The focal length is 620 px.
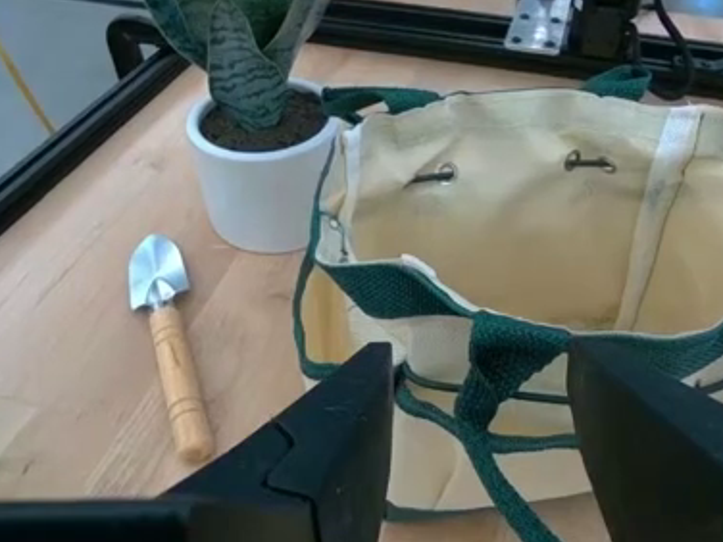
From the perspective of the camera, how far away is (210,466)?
0.067 metres

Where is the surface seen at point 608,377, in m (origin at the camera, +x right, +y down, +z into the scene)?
(0.035, 0.015, 0.085)

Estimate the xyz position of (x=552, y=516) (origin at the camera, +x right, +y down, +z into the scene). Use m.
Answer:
(0.086, 0.110, 0.274)

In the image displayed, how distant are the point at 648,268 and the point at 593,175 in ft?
0.182

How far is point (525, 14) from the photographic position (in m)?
0.566

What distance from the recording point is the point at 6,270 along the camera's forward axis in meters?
0.403

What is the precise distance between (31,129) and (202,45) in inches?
80.57

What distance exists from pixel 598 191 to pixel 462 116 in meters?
0.071

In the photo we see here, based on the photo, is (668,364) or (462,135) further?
(462,135)

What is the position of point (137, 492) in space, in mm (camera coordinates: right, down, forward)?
(-101, 101, 296)

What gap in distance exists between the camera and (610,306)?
30.0 centimetres

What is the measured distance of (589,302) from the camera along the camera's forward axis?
29.7 cm

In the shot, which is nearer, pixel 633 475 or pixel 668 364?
pixel 633 475

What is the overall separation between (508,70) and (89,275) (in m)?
0.386

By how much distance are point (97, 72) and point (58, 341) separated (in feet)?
7.446

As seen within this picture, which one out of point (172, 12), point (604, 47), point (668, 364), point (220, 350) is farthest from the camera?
point (604, 47)

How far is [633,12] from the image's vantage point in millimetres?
517

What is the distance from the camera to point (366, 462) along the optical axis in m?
0.080

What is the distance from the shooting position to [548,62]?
541mm

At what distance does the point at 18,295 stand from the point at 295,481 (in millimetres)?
380

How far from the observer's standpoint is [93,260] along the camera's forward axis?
40.6 centimetres

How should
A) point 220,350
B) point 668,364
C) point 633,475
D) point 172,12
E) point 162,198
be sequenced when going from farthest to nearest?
point 162,198, point 220,350, point 172,12, point 668,364, point 633,475

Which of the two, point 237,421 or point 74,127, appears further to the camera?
point 74,127
